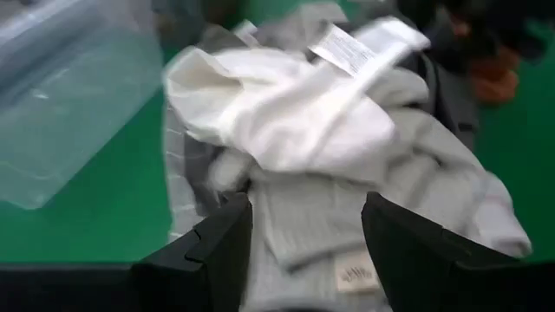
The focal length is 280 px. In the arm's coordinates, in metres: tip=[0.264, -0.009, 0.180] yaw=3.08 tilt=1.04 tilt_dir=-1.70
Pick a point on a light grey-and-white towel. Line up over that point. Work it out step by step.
Light grey-and-white towel: pixel (303, 217)
Where the gripper would land: (278, 278)
Gap right in the picture ≈ 0.018 m
Gap up in the picture ≈ 0.045 m
Picture right, in the arm's axes = (cos(yaw), sin(yaw)) = (cos(3.08), sin(3.08)) = (-0.998, 0.062)
Picture up, in the arm's axes = (-sin(yaw), cos(yaw)) = (-0.062, -0.998)
Move = gap right × picture right + gap up × picture up = 0.018 × (-0.998, 0.062) + 0.045 × (-0.062, -0.998) = (-0.021, -0.044) m
Target = tip + move = (0.264, -0.009) + (-0.021, -0.044) = (0.243, -0.053) m
Distance to move = √((-0.021)² + (-0.044)²) = 0.049 m
Lined up before the move (within 0.02 m)? 0.049 ≥ 0.02, so no
